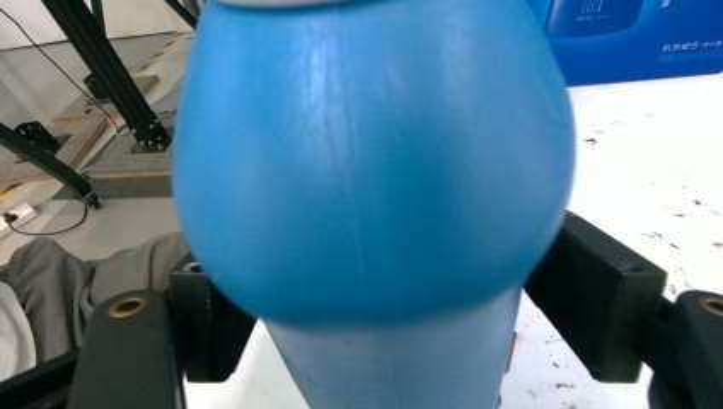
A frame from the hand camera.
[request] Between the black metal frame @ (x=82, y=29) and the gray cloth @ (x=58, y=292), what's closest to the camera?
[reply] the gray cloth
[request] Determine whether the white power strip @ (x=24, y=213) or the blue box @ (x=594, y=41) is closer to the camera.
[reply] the blue box
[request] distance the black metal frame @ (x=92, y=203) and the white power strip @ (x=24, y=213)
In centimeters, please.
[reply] about 26.7 centimetres
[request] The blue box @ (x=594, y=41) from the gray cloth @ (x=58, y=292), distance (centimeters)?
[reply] about 52.4 centimetres
